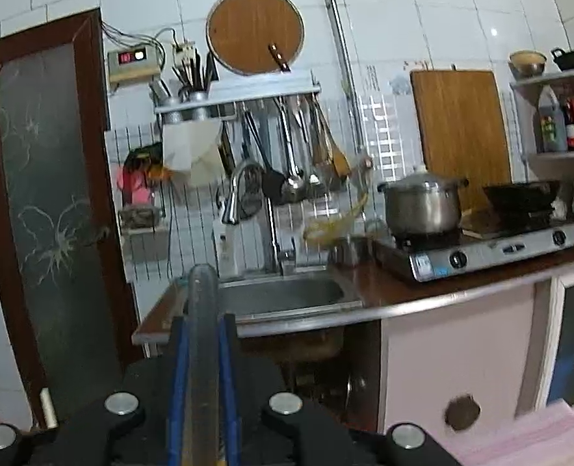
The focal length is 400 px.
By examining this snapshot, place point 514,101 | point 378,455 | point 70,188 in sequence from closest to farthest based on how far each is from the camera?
point 378,455 < point 70,188 < point 514,101

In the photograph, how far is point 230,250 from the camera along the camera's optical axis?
142.1cm

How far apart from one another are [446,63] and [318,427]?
1.746 meters

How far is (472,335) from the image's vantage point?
1057mm

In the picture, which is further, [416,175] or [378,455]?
[416,175]

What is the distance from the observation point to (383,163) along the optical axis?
1493mm

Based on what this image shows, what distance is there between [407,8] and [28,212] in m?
1.832

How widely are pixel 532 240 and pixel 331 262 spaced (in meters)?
0.722

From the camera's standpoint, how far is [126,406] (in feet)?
0.240

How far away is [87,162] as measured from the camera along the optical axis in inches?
55.20

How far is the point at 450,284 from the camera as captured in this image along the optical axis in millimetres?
1032

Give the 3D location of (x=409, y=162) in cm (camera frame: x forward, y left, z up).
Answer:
(152.1, -49.4, 27.1)

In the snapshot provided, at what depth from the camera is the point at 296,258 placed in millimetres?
1444

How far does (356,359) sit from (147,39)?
1.361 m

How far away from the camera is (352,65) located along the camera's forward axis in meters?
1.452

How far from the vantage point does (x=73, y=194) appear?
1.424 m

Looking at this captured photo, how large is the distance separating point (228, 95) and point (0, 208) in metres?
1.088

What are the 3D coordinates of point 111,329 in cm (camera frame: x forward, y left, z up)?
(150.5, 70.9, -40.9)

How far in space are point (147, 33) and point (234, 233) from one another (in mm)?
856

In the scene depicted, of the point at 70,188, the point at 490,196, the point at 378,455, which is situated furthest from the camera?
the point at 70,188

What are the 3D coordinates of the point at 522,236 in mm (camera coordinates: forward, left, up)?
(1082, -735, -15)

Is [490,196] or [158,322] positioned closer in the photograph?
[158,322]

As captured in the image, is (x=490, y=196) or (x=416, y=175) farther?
(x=490, y=196)
